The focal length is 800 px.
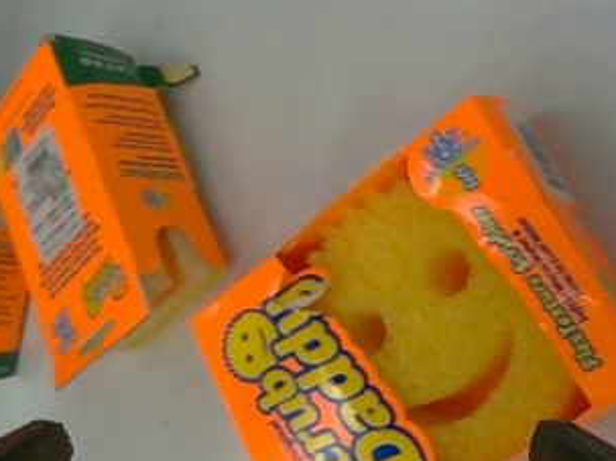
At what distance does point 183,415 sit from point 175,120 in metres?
0.13

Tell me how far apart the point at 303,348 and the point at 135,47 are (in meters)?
0.19

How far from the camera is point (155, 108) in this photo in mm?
355

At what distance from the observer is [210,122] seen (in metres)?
0.36

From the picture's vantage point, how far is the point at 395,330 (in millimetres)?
257

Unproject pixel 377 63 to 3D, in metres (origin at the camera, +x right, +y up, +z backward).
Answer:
(0.027, 0.064, -0.318)

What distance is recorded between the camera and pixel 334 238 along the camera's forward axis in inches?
10.76

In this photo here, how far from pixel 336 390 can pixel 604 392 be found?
0.09m

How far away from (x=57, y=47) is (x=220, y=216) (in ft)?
0.31

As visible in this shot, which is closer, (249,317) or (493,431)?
(493,431)

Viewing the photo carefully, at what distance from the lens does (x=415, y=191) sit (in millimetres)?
259

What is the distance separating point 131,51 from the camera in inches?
15.49

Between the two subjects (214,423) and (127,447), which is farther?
(127,447)

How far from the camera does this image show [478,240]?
9.54 inches

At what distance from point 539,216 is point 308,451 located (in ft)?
0.35

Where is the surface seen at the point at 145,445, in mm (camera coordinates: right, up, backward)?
(-74, -98, -356)

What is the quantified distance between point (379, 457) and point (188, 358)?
12.7cm

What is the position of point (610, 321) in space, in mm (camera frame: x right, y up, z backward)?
(83, -25, -216)

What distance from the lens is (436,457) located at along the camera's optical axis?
240 mm

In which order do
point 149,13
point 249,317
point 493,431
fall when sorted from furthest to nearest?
point 149,13 → point 249,317 → point 493,431

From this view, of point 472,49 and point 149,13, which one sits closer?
point 472,49

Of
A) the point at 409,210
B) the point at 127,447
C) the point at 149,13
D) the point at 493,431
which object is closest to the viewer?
the point at 493,431

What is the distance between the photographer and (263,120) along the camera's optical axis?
1.129 feet
